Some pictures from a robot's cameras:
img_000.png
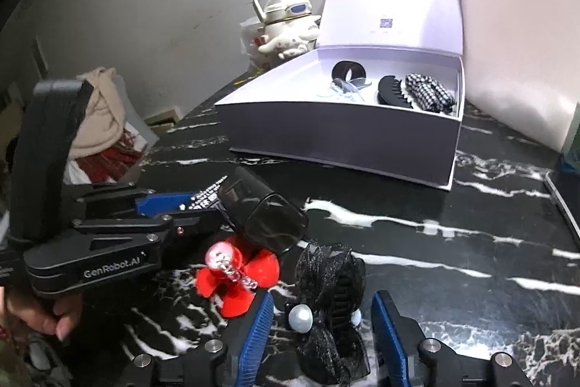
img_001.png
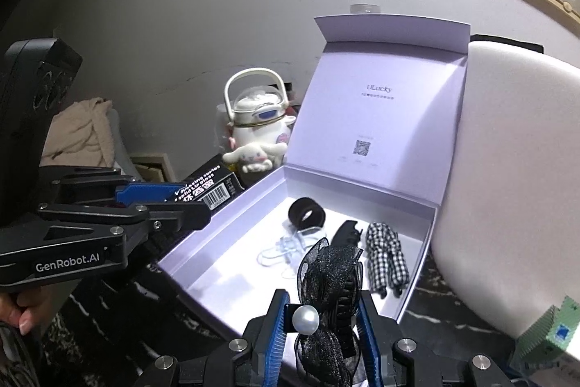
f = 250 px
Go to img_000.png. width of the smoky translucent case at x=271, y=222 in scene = 2.8 centimetres
